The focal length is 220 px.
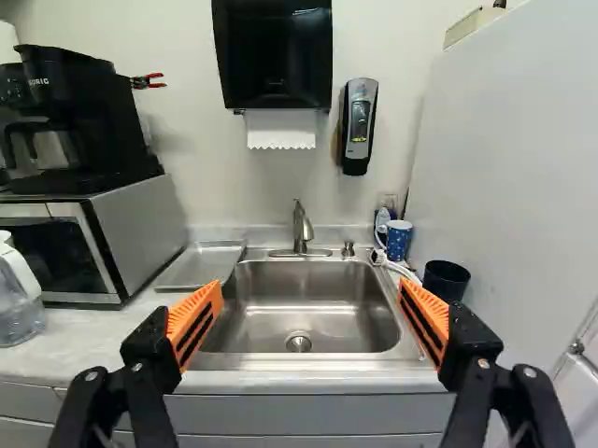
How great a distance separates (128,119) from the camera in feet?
2.13

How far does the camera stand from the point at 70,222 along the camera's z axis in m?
0.51

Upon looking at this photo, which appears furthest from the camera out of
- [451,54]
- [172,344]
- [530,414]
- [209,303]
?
[451,54]

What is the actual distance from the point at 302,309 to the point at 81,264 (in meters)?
0.69

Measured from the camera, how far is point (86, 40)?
2.225 ft

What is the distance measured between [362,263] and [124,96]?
0.92 metres

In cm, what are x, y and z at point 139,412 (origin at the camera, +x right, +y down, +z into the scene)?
(-6.6, 7.1, 8.6)

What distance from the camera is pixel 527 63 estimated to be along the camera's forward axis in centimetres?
36.4

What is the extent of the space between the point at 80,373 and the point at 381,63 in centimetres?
94.2

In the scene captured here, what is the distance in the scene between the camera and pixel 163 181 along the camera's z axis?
0.79 m

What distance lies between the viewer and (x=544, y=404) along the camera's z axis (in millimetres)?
84

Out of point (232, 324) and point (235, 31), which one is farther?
point (232, 324)

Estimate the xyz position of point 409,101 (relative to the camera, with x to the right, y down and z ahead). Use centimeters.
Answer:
(35.5, -45.9, 77.3)

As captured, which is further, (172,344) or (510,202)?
(510,202)

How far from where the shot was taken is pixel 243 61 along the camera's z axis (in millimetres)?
558

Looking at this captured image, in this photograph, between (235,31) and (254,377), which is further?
(235,31)

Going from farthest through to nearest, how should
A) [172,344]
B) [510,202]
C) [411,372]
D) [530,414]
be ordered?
[411,372] > [510,202] > [172,344] > [530,414]

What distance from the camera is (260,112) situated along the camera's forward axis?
0.64m

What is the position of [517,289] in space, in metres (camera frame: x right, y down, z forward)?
(0.374, 0.102, 0.393)

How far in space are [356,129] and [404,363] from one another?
675mm

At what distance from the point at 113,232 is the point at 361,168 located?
0.76 m

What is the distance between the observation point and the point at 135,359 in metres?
0.10

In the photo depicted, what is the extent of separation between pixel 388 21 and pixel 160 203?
36.82 inches
